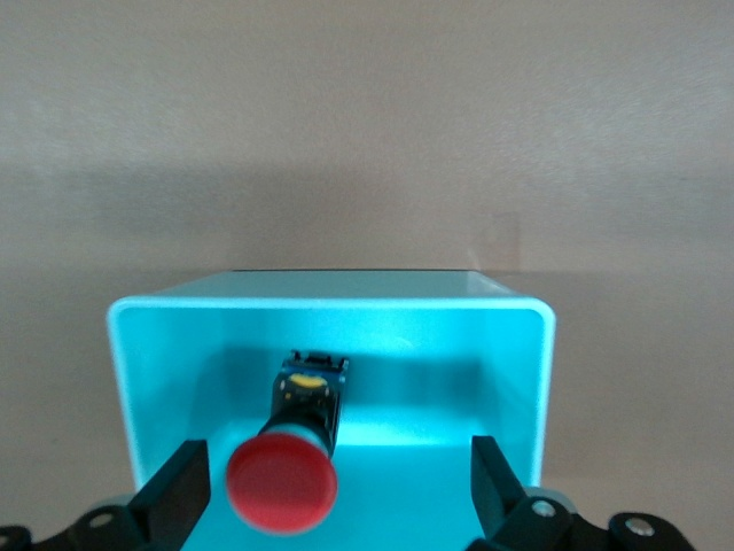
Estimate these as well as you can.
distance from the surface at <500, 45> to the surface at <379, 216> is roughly 89 millimetres
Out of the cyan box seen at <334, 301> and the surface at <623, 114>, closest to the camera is the cyan box seen at <334, 301>.
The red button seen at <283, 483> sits 152 millimetres from the camera.
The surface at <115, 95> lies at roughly 200 millimetres from the camera.
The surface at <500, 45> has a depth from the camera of 188 millimetres.
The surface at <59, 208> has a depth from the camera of 213 millimetres.
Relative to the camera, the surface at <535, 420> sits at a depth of 150 millimetres.
